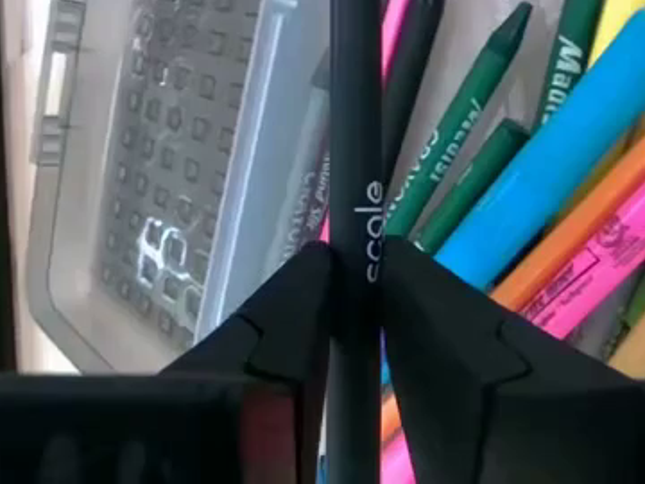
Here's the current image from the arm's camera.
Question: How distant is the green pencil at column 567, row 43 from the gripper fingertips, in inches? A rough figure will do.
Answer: 3 in from the fingertips.

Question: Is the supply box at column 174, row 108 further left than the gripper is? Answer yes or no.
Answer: Yes

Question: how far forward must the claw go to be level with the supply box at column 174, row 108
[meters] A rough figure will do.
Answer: About 0.14 m along the axis.

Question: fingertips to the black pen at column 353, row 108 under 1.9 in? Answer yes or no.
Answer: Yes

